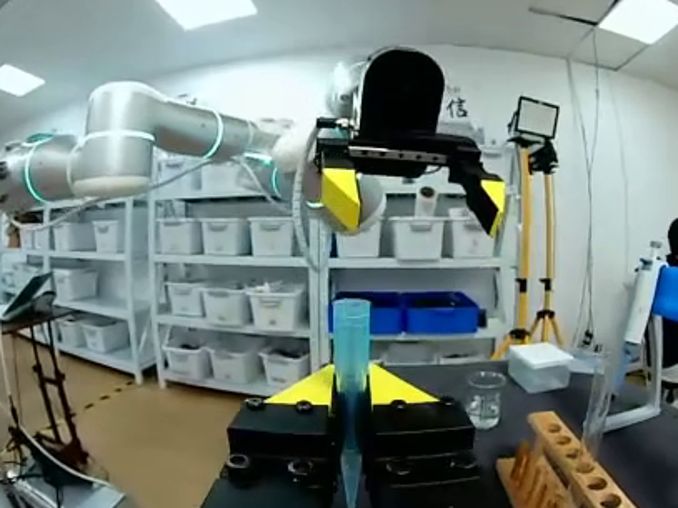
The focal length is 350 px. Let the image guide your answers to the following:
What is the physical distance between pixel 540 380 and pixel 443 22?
2.46 meters

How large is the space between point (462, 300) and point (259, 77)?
2.33 m

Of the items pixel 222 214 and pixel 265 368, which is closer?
pixel 265 368

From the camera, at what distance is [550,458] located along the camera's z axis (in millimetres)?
327

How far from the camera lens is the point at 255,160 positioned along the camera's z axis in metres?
0.73

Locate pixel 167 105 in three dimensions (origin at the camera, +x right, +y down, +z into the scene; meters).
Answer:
(-0.292, -0.246, 0.505)

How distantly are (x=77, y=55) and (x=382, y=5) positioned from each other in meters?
2.63

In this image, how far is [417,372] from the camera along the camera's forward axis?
77.7cm

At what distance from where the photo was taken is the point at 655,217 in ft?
6.95

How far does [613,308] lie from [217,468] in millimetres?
2972

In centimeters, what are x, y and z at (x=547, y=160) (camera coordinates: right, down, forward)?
(127.4, -56.5, 183.1)

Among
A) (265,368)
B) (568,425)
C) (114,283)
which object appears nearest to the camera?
(568,425)

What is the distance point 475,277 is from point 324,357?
122.3cm

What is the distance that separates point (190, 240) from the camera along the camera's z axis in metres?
2.15

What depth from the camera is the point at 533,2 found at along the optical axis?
1.61 metres

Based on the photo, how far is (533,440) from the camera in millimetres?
421

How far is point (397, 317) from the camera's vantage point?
1.89m

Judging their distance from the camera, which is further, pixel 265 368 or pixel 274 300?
pixel 265 368

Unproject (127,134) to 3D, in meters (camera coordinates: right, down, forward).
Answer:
(-0.323, -0.177, 0.441)

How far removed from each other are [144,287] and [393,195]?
6.814 ft

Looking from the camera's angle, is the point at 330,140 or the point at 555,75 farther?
the point at 555,75

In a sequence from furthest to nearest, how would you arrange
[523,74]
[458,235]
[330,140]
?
[523,74], [458,235], [330,140]

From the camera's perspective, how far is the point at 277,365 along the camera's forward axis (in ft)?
6.81
